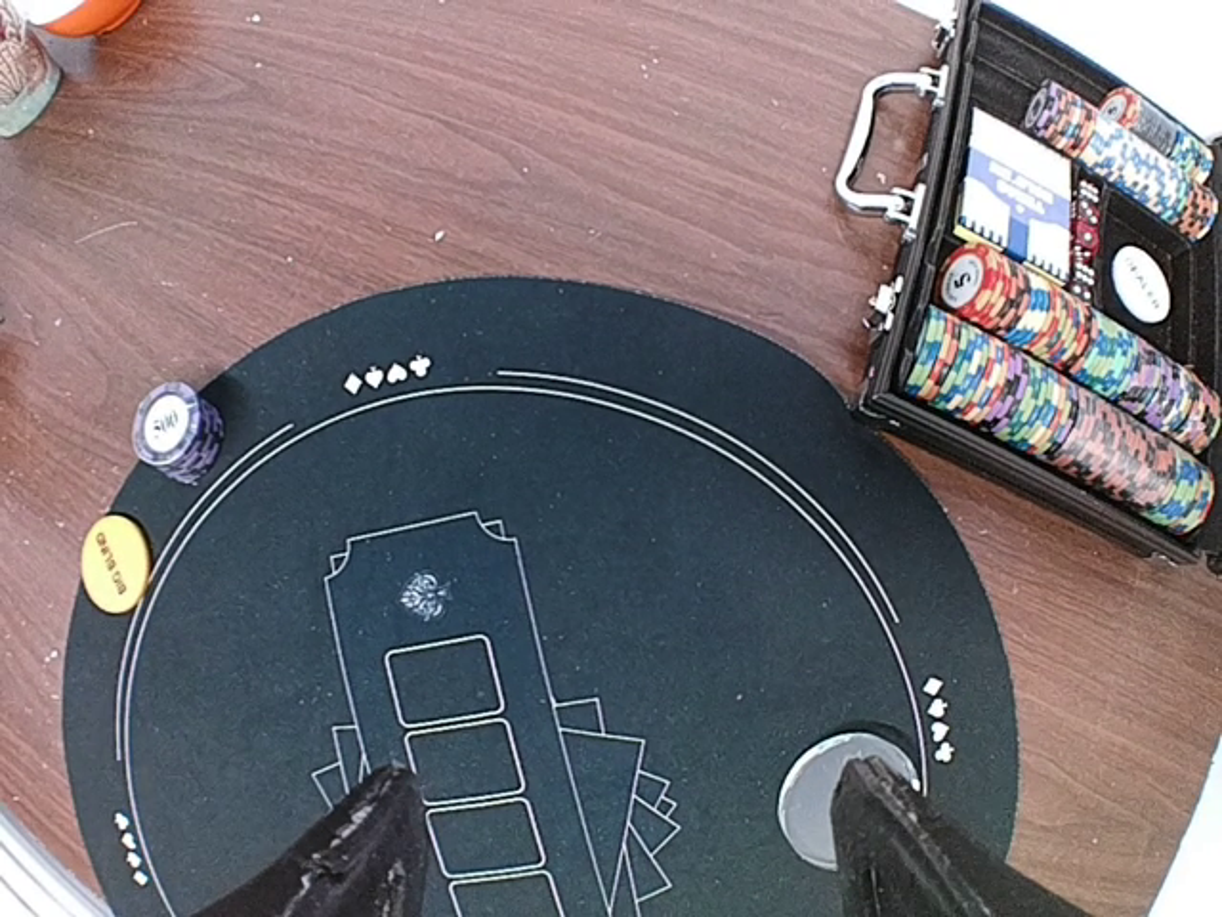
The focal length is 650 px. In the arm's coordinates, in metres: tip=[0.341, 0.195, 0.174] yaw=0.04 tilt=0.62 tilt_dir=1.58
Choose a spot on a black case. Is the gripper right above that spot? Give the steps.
Black case: at (999, 58)
Where the gripper would land: (620, 673)
Offset right in the picture ≈ 0.236 m
Offset up in the picture ≈ 0.327 m
Picture right, in the arm's axes = (cos(yaw), sin(yaw)) = (cos(0.04), sin(0.04)) = (0.999, 0.040)
Picture up, in the arm's axes = (-sin(yaw), cos(yaw)) = (-0.040, 0.999)
Move = offset right × picture right + offset up × picture up = 0.236 × (0.999, 0.040) + 0.327 × (-0.040, 0.999) = (0.223, 0.336) m
New position = tip + move = (0.341, 0.195) + (0.223, 0.336) = (0.564, 0.531) m
Distance to move = √(0.223² + 0.336²) = 0.403 m
Lined up (within 0.02 m)? 0.403 ≥ 0.02, so no
